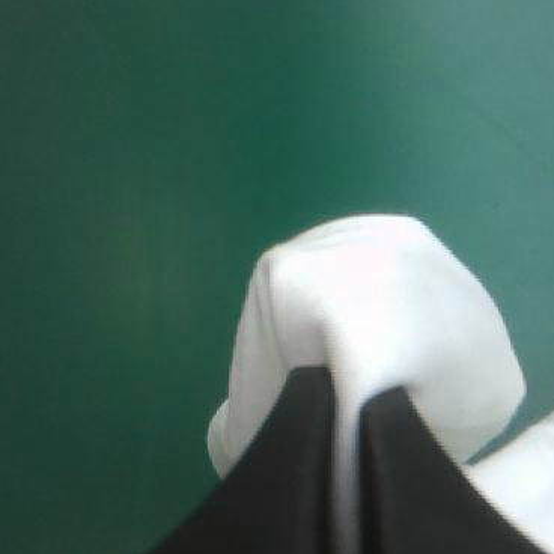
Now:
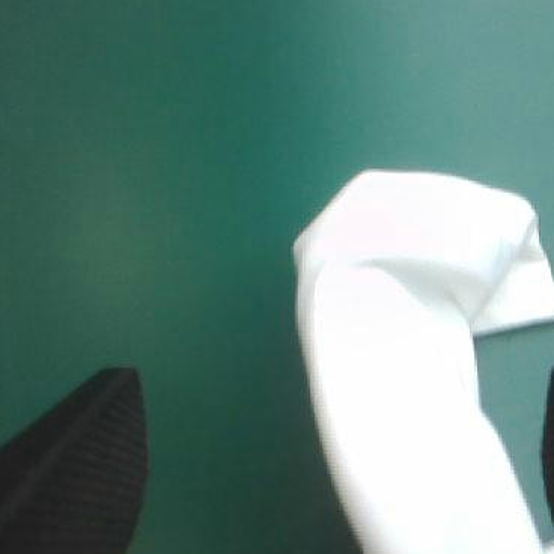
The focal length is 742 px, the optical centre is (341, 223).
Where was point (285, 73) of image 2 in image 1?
[341, 43]
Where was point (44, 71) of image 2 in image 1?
[169, 54]
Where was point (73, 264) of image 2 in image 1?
[203, 178]
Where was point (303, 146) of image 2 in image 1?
[357, 92]
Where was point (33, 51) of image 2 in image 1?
[160, 41]
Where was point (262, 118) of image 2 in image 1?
[327, 75]
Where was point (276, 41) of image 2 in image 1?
[334, 22]
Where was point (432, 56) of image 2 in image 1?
[446, 25]
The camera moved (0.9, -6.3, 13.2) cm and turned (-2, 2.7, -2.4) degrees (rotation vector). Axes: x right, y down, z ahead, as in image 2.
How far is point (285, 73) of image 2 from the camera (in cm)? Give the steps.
Match in image 1: (341, 43)
Lens distortion: small
Corrected for the turn = (341, 43) rotated by (2, -2.7, 2.4) degrees = (314, 15)
Parallax in y = 15 - 73 = -58 px
Pixels from centre = 15 - 223 = -208 px
Depth = (focal length * move down - pixels from centre * move ahead) / parallax = (742 * (-6.3) - (-208) * 13.2) / (-58) = (-4674.6 - (-2745.6)) / (-58) = -1929 / (-58) = 33.3 cm
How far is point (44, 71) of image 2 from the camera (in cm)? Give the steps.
Match in image 1: (169, 54)
Lens distortion: small
Corrected for the turn = (169, 54) rotated by (2, -2.7, 2.4) degrees = (138, 16)
Parallax in x = 138 - 44 = 94 px
Pixels from centre = 138 - 341 = -203 px
Depth = (focal length * move right - pixels from centre * move ahead) / parallax = (742 * 0.9 - (-203) * 13.2) / 94 = (667.8 - (-2679.6)) / 94 = 3347.4 / 94 = 35.6 cm
